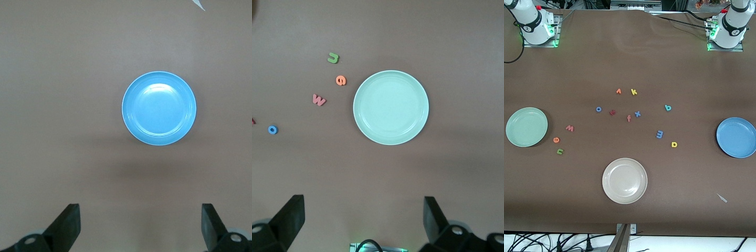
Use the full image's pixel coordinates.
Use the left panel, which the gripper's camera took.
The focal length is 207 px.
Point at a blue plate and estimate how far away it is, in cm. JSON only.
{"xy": [158, 108], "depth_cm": 56.6}
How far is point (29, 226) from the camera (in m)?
0.635
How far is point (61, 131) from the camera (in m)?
0.583
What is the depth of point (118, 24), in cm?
53.4
